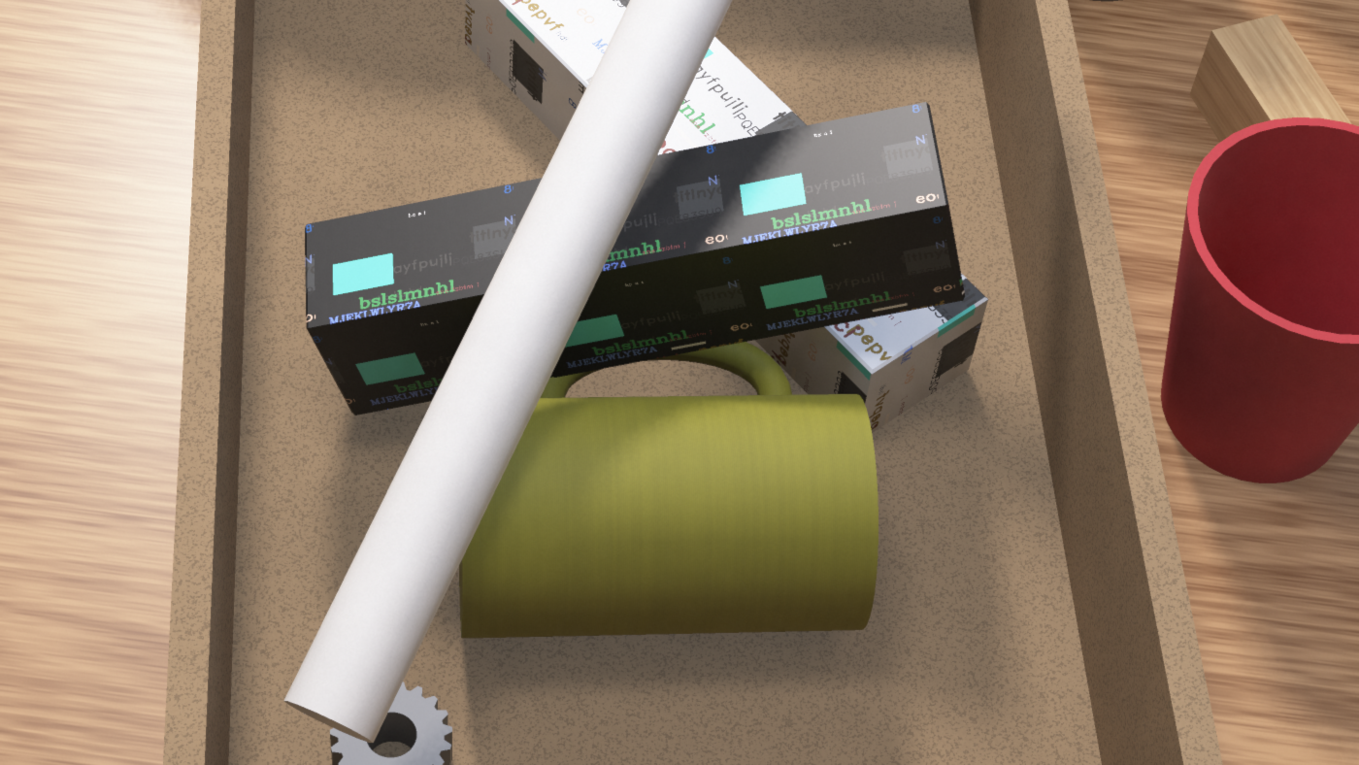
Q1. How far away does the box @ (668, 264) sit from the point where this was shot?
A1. 72.4 cm

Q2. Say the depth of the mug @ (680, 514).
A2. 70.5 cm

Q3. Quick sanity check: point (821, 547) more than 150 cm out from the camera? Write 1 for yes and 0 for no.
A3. 0

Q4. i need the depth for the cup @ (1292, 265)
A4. 80.8 cm

